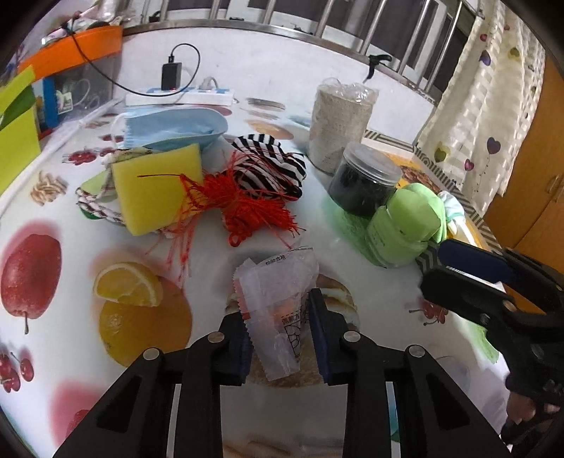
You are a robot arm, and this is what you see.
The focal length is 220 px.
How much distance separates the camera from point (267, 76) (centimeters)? ~45.2 centimeters
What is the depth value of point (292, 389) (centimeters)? ~10.4 centimeters
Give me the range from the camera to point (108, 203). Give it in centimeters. ~13.2 centimeters
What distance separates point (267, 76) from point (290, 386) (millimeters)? ~620 millimeters
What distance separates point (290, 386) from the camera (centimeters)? ~10.5 centimeters
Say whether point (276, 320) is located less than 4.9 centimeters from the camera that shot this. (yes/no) No
